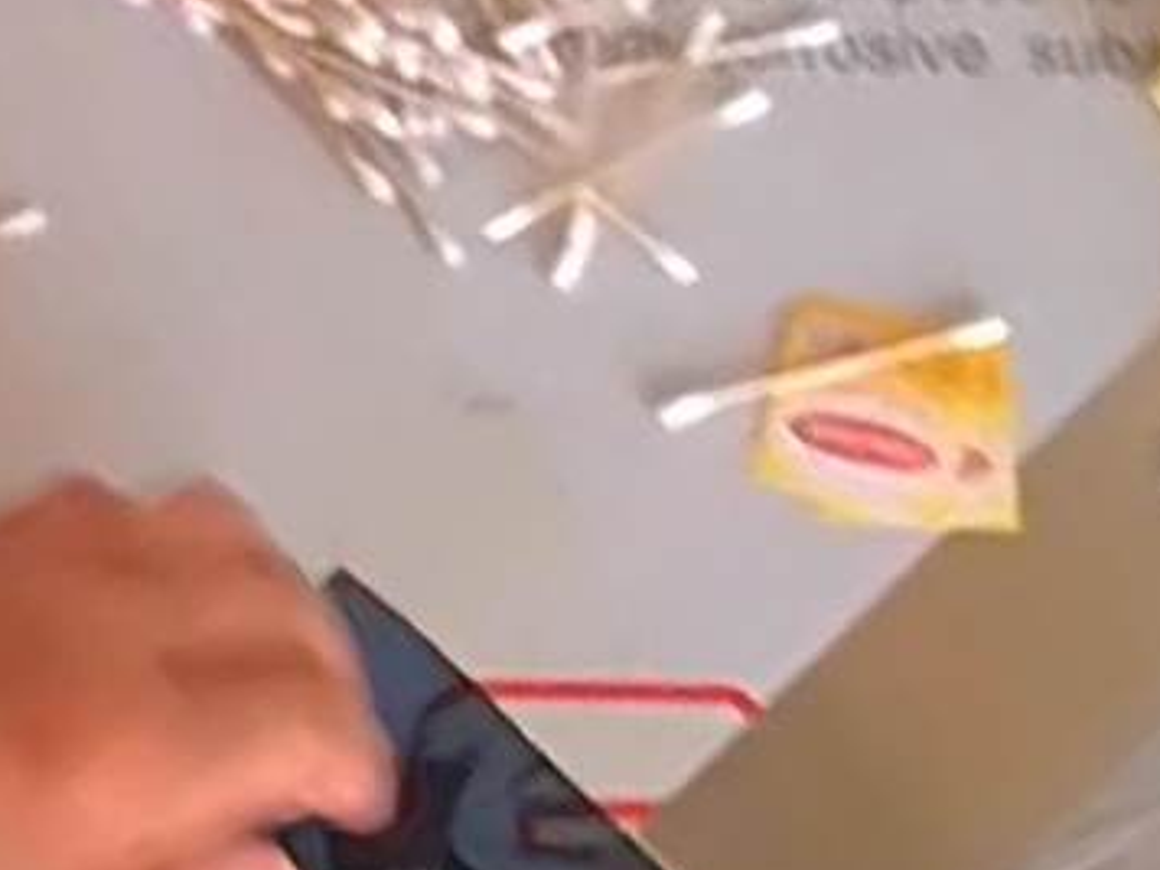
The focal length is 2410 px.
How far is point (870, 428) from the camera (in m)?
0.48
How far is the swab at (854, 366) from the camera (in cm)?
48.3
